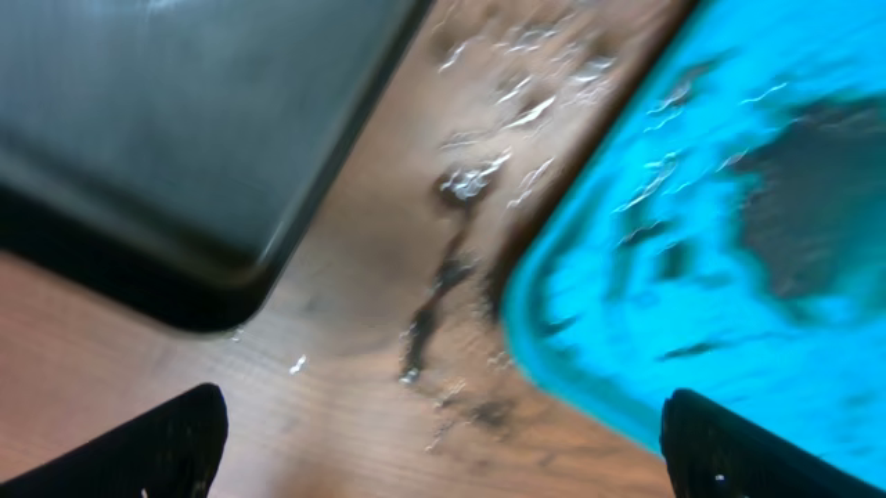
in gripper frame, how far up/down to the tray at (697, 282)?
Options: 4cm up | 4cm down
4cm down
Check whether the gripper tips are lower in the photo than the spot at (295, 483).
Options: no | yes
no
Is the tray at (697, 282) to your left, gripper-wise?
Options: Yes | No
No
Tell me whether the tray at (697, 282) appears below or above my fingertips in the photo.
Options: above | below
above
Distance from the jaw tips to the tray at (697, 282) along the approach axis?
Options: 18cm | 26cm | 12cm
12cm
